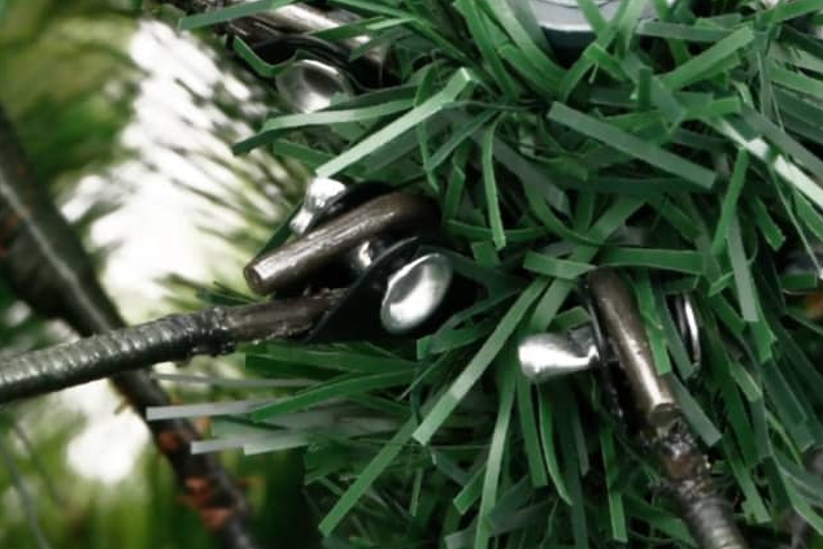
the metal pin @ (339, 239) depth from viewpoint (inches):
12.8
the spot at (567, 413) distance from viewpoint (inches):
13.0
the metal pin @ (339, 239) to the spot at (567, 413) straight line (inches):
1.4
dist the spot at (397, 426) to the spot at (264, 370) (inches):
0.9
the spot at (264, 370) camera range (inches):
14.1
